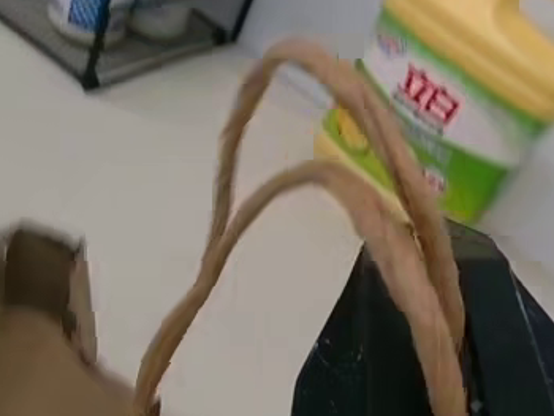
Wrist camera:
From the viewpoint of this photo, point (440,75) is 39.8 cm away.
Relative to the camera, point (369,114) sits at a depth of 7.0 cm.
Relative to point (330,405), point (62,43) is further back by 43.2 cm.
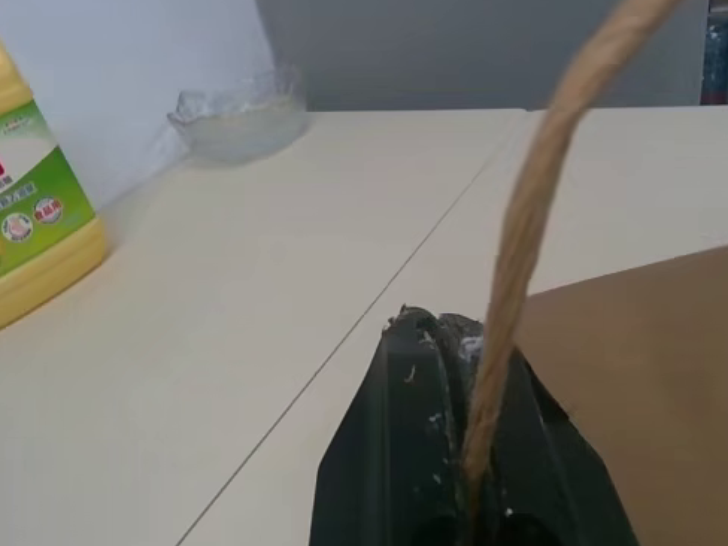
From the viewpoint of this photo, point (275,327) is 38.2 cm away.
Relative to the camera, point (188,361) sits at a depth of 37.5 cm.
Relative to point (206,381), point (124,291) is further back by 12.3 cm.
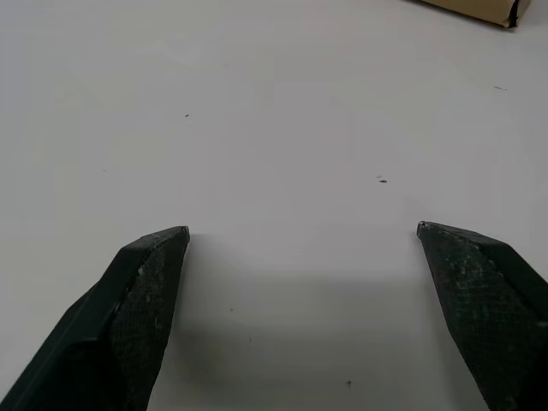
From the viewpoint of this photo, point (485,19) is 17.7 cm away.
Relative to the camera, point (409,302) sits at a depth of 9.5 cm.
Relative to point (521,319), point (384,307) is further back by 3.5 cm.
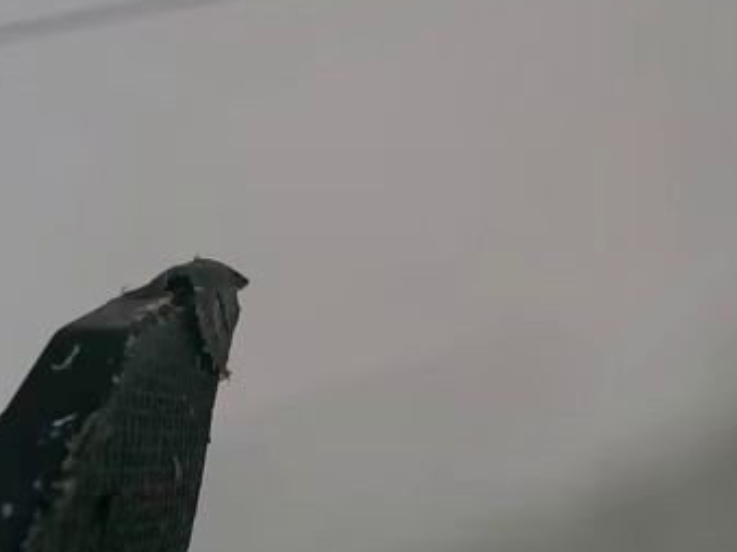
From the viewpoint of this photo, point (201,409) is 9.4 cm away.
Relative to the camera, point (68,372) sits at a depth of 7.4 cm.
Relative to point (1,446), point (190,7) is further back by 17.8 cm.
